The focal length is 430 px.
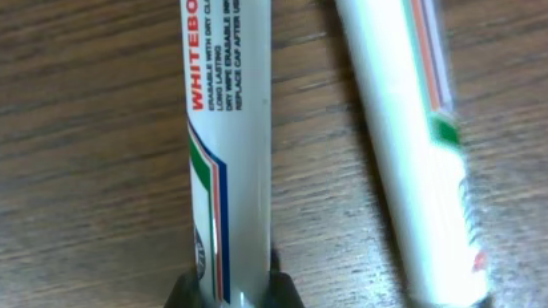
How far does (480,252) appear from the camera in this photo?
102 millimetres

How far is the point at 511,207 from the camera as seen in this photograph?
0.101 metres

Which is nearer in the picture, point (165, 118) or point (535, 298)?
point (165, 118)

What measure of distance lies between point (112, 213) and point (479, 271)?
0.083 m

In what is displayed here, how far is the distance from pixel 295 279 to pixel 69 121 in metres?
0.062

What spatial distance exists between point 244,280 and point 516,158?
0.211ft

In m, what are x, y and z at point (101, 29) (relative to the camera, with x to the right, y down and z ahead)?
(-0.034, -0.025, 0.082)

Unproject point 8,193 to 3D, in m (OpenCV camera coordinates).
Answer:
(-0.059, 0.009, 0.091)

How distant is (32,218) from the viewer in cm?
9.3

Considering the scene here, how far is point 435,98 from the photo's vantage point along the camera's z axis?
0.089 metres

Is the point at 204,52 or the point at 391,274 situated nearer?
the point at 204,52

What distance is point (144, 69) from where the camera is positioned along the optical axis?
85 millimetres

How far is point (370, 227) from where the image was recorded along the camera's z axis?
10.0cm

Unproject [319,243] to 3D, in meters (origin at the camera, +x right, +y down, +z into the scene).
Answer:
(0.010, 0.020, 0.100)

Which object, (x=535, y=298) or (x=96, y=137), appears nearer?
(x=96, y=137)

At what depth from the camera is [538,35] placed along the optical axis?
0.090 m

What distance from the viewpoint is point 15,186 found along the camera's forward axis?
0.296 feet

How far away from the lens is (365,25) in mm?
84

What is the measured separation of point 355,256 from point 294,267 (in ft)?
0.047

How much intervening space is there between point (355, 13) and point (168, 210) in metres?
0.057

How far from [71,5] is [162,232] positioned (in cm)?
5.2
